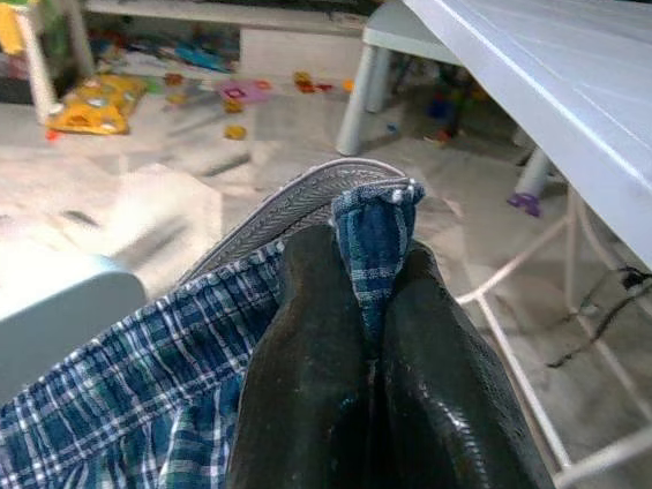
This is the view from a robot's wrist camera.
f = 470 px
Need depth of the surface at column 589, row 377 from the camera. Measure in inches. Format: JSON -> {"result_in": 41.3}
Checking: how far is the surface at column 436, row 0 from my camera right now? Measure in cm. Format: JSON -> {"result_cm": 67.9}
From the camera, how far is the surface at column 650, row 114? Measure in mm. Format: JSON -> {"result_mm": 420}
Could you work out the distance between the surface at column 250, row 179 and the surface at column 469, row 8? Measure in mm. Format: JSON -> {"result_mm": 845}
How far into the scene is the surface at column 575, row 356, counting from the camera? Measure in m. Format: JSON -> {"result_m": 1.090}
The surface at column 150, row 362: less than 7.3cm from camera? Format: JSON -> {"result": false}
